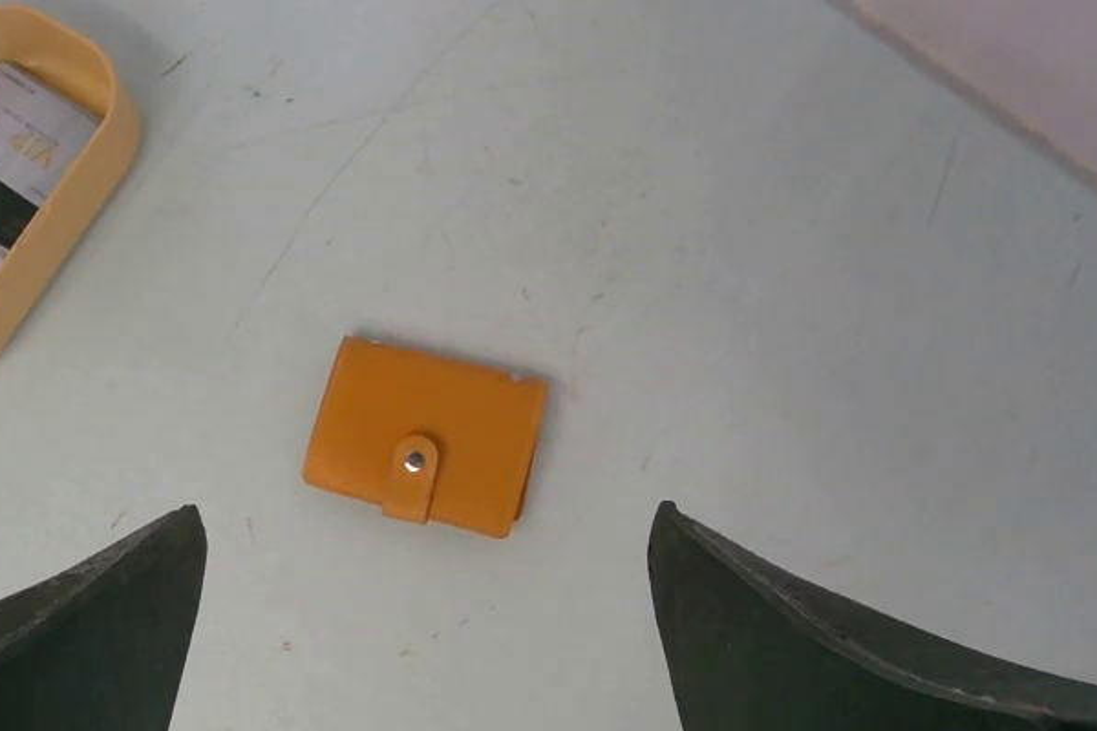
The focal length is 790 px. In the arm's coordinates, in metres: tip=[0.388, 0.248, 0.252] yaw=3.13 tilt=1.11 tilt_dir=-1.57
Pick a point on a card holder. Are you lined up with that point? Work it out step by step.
Card holder: at (423, 439)
Where the gripper would land, going straight down: (437, 578)
Offset right in the image: about -0.007 m
Offset up in the image: about 0.064 m
Image right, in the arm's axes = (cos(yaw), sin(yaw)) = (cos(3.13), sin(3.13)) = (-1.000, 0.012)
Image up, in the arm's axes = (-sin(yaw), cos(yaw)) = (-0.012, -1.000)
Move = offset right * image right + offset up * image up = -0.007 * (-1.000, 0.012) + 0.064 * (-0.012, -1.000) = (0.006, -0.064) m
Target = tip + move = (0.388, 0.248) + (0.006, -0.064) = (0.394, 0.184) m
Distance to move = sqrt(0.006^2 + (-0.064)^2) = 0.064 m
Lined up (within 0.02 m)? 0.064 >= 0.02, so no
